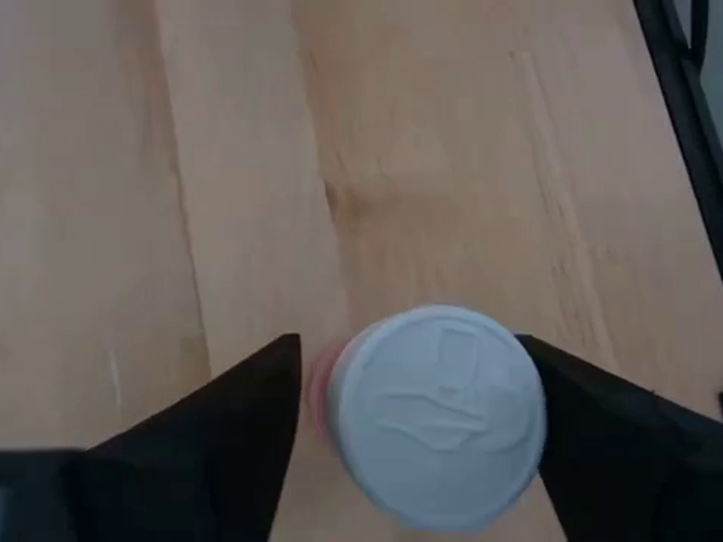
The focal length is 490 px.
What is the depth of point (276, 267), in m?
0.165
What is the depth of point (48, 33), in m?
0.164
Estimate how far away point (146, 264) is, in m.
0.157
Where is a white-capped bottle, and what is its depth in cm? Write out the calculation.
Position in the image: (437, 417)
Edge pixels: (327, 417), (546, 417)
Size in the image = 546 - 327 = 219 px
True size: about 3.9 cm
Distance from the camera = focal length * true size / size in the image = 490 * 3.9 / 219 = 8.7 cm
